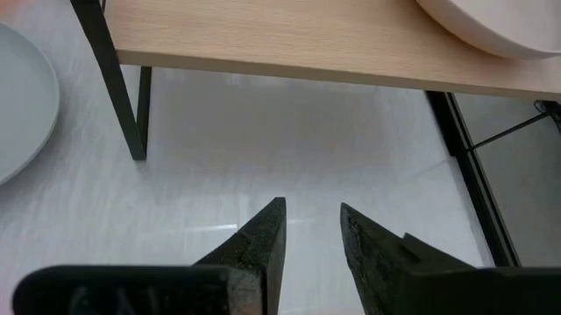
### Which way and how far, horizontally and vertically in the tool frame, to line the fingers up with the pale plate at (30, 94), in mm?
Move the gripper 235 millimetres to the left and 22 millimetres up.

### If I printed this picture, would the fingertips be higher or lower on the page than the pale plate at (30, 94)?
In the picture, the fingertips appear lower than the pale plate at (30, 94).

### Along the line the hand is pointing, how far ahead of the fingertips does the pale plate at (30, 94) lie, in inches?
It's 6.3 inches.

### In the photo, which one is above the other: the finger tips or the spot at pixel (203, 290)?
In the photo, the finger tips are above the spot at pixel (203, 290).

